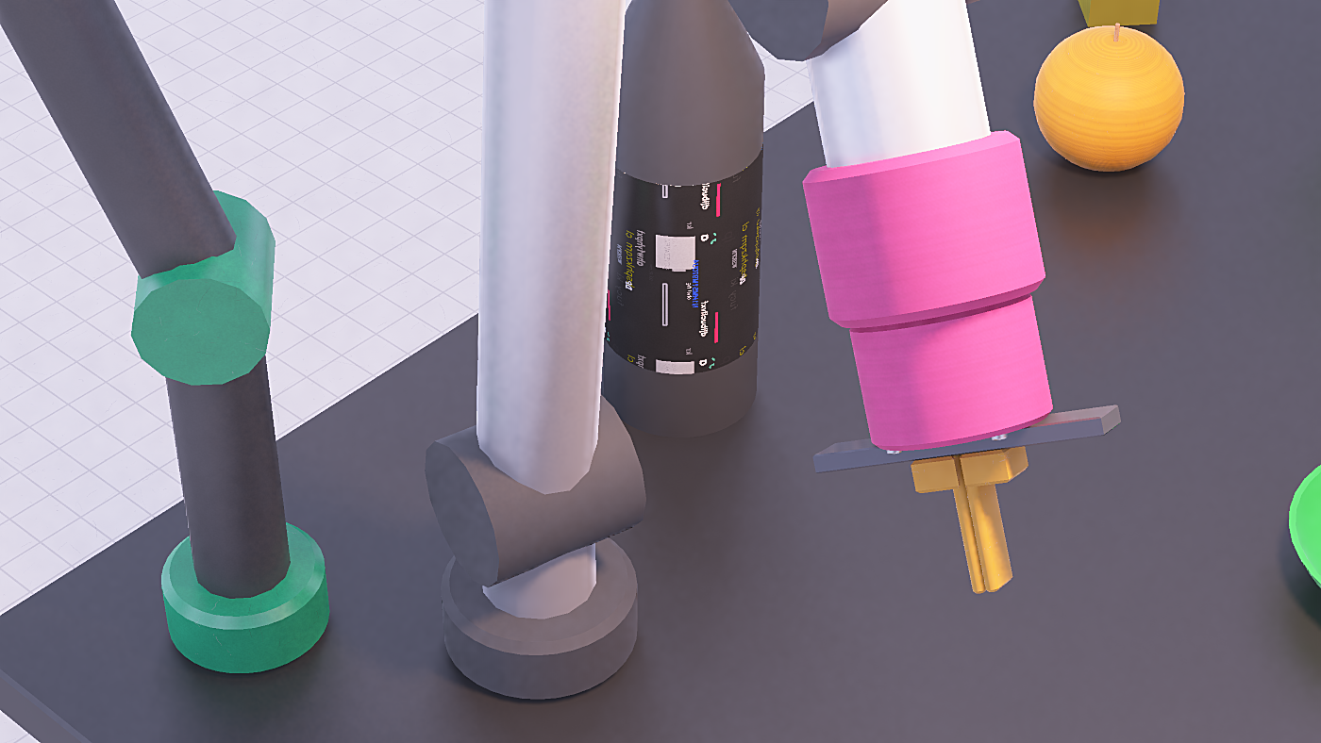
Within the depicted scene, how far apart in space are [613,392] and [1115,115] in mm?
323

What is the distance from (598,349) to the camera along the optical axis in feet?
3.611

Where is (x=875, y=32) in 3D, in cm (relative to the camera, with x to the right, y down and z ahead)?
(6.4, -10.0, 81.2)

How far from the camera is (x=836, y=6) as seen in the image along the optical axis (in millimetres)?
799

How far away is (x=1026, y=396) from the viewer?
827 millimetres

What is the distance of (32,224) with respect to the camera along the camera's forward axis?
8.928 ft

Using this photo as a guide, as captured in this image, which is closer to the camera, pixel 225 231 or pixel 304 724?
pixel 225 231

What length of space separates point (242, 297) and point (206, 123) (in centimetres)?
181.7

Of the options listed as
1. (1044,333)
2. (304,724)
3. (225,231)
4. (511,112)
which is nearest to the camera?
(511,112)

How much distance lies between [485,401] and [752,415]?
10.12 inches

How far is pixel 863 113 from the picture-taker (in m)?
0.818

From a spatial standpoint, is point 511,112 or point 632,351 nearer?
point 511,112

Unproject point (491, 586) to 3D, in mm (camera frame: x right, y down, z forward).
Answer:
(-71, 91, 1158)

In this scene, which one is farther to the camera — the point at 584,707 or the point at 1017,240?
the point at 584,707

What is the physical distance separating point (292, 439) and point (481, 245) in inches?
11.73

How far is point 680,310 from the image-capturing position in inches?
50.50

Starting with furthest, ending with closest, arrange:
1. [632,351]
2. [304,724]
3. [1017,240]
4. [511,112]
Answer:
[632,351] → [304,724] → [511,112] → [1017,240]

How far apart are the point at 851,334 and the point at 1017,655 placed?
41.2cm

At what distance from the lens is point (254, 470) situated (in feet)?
3.793

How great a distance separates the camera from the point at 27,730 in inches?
48.00

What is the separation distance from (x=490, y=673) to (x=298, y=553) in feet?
0.342

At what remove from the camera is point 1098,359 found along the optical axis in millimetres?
1378

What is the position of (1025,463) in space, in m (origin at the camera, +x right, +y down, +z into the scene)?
(0.113, 0.029, 0.850)
